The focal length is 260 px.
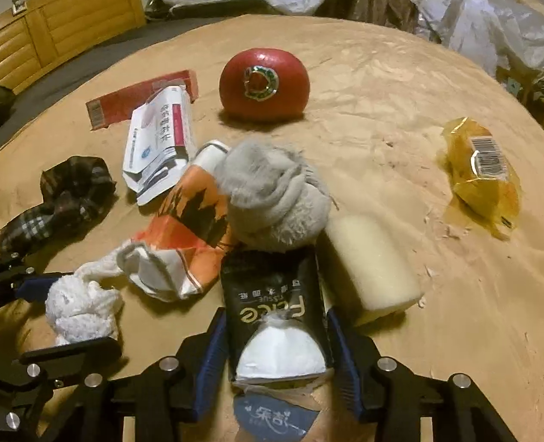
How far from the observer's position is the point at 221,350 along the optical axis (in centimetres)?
9.3

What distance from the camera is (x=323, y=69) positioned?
34.9cm

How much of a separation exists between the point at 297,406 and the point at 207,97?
0.304 meters

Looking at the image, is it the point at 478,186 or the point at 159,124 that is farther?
the point at 159,124

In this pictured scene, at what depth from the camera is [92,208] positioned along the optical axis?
0.165 meters

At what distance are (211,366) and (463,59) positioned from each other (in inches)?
45.03

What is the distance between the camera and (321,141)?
20.6 cm

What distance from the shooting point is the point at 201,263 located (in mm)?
125

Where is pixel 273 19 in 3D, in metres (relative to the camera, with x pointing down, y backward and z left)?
(-0.822, -0.833, 0.002)

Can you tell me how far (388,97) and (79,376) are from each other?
382 millimetres

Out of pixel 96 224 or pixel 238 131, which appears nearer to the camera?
pixel 96 224

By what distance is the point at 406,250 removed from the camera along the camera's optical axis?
5.47 inches

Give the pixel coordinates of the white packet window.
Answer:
(280,356)

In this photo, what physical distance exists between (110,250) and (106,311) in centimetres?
5.5

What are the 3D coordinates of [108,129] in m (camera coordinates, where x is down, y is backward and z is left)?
(-0.107, -0.243, 0.185)

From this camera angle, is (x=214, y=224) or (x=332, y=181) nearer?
(x=214, y=224)

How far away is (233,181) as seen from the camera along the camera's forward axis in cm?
9.7

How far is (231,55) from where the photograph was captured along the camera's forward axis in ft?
1.365
